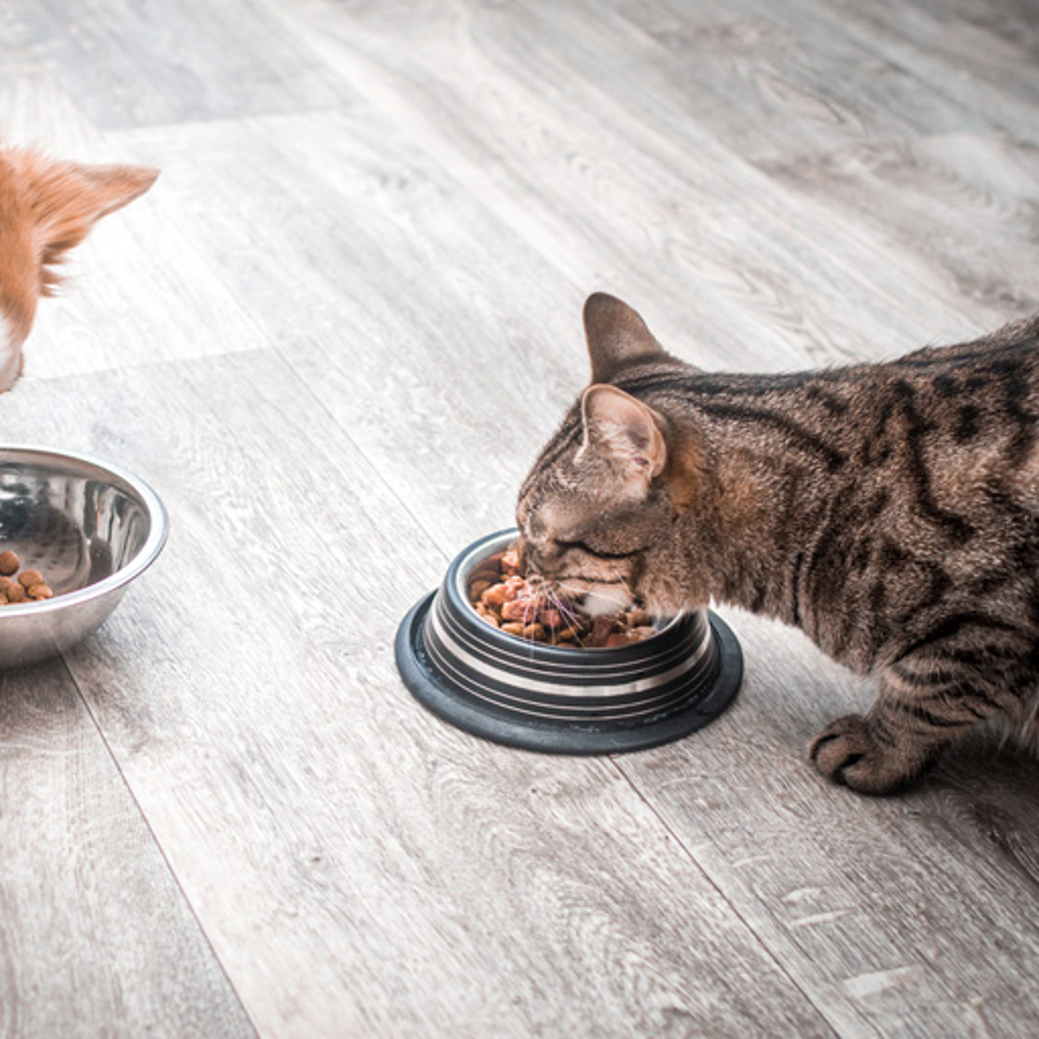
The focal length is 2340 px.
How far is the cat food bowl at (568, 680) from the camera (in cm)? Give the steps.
Edge pixels: (419, 601), (711, 722)
Actual size: about 13.9 cm
Size in pixels = sqrt((711 - 419)^2 + (722 - 601)^2) = 316 px
Distance = focal length * actual size / size in pixels = 2340 * 13.9 / 316 = 102.9 cm
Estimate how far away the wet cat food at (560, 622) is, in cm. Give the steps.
Edge pixels: (482, 564), (636, 642)
Actual size: about 7.8 cm
Size in pixels = sqrt((636 - 482)^2 + (642 - 564)^2) = 173 px
Distance = focal length * actual size / size in pixels = 2340 * 7.8 / 173 = 105.5 cm
